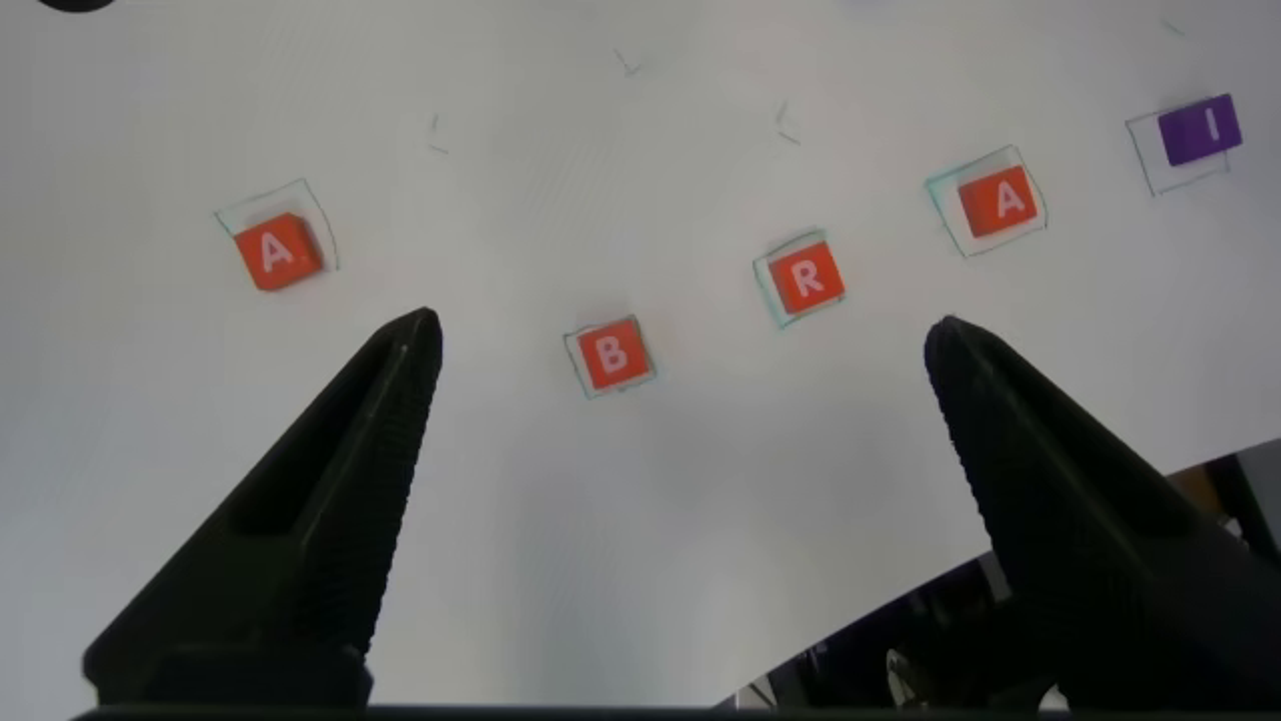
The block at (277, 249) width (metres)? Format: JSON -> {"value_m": 0.033}
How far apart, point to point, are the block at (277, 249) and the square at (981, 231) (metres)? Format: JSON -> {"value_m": 0.366}
